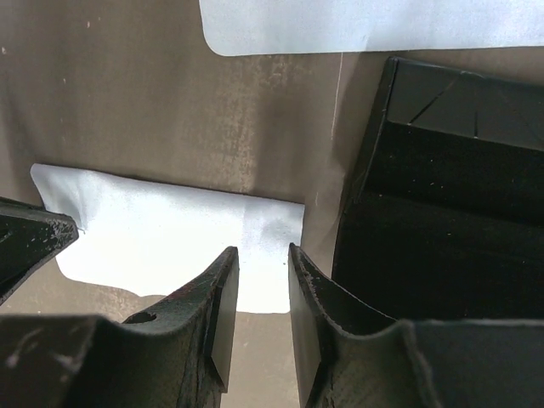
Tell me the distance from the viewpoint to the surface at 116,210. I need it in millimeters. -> 173 mm
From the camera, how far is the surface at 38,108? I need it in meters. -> 0.156 m
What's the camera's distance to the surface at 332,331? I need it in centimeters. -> 6.1 cm
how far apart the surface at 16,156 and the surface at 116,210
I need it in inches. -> 2.2 in
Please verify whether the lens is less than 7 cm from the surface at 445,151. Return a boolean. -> false
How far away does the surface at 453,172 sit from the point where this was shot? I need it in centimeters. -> 14.2 cm
